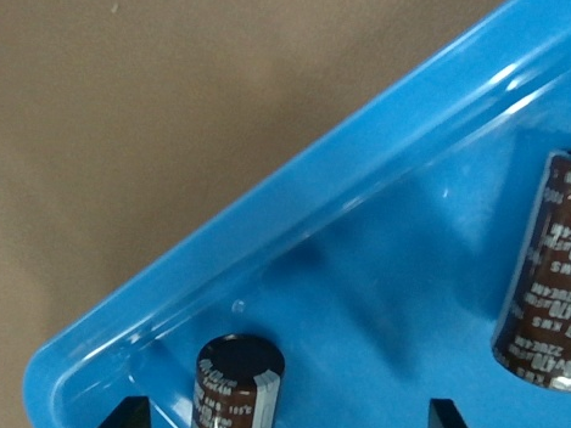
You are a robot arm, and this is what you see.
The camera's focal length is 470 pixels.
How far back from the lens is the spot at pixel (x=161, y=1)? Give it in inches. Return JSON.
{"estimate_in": 5.7}
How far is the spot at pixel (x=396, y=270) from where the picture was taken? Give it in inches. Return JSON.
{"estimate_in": 5.9}
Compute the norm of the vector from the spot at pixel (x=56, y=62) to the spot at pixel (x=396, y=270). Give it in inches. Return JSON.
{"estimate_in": 5.0}
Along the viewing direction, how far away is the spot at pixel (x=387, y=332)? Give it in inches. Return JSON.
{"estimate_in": 6.2}
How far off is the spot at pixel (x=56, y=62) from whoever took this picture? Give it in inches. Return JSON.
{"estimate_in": 6.2}
